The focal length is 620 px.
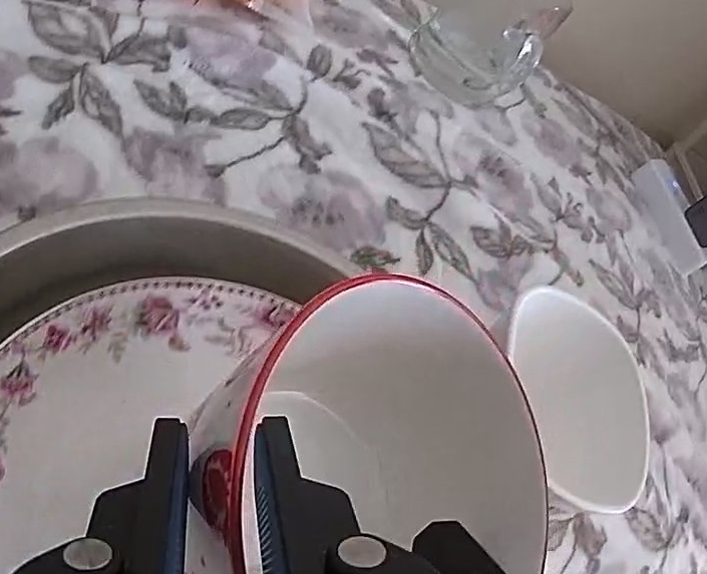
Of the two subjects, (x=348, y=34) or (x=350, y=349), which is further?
(x=348, y=34)

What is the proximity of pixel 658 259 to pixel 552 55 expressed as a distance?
24.9 cm

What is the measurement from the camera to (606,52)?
61.6 cm

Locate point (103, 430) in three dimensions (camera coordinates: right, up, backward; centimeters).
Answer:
(-8.0, -4.8, -18.5)

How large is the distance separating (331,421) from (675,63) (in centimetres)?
67.2

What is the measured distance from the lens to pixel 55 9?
282mm

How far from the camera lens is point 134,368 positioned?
0.20 metres

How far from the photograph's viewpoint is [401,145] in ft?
1.23

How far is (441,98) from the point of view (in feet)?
1.46

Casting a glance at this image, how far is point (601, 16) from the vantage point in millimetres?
578

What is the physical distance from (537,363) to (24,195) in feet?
0.92

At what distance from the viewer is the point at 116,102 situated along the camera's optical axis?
0.29m

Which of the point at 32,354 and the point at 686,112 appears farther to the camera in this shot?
the point at 686,112

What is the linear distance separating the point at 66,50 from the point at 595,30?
540 millimetres

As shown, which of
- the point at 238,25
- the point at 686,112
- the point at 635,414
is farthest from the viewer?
the point at 686,112

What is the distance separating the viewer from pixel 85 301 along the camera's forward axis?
175 millimetres

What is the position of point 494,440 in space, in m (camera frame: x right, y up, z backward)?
(0.043, -0.044, -0.175)
